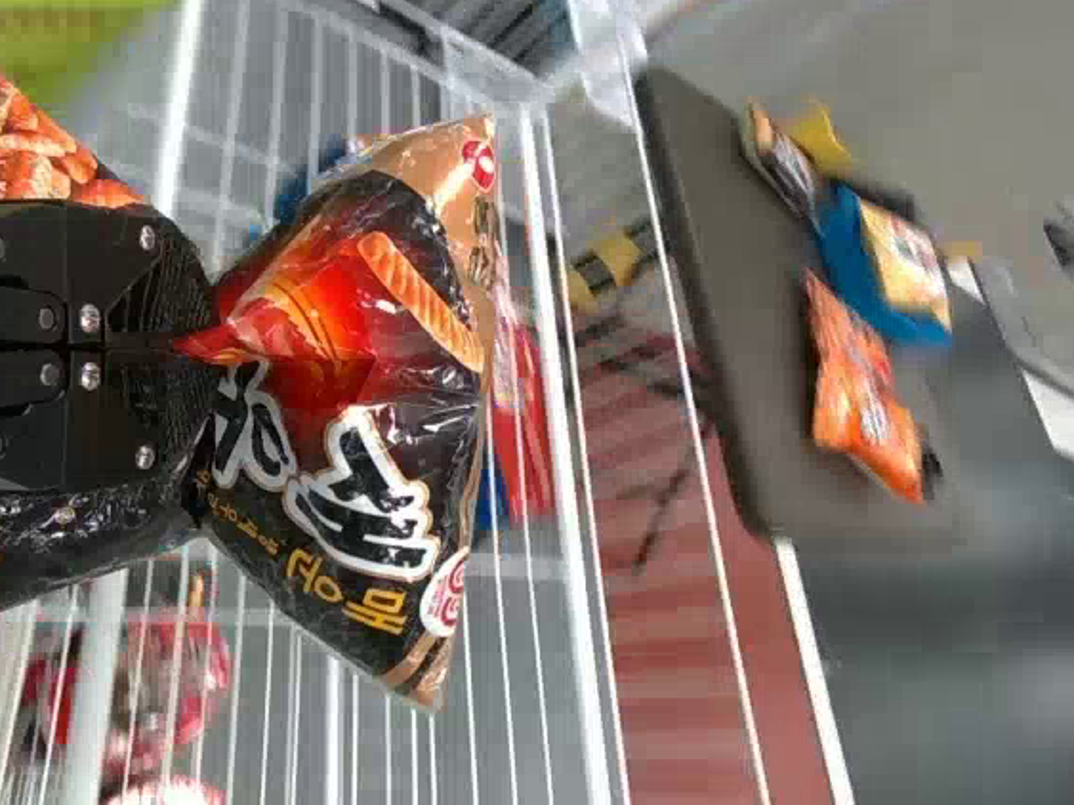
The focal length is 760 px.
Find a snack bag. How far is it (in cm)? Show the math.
Pixel: (859, 418)
Edges: (807, 283), (885, 485)
Size in pixels = √((885 - 807)² + (485 - 283)²) = 217 px
Real size ≈ 33.1 cm
Depth = focal length × real size / size in pixels = 760 × 33.1 / 217 = 115.9 cm
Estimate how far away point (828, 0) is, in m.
1.406
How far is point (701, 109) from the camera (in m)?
1.279
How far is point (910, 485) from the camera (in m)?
1.101
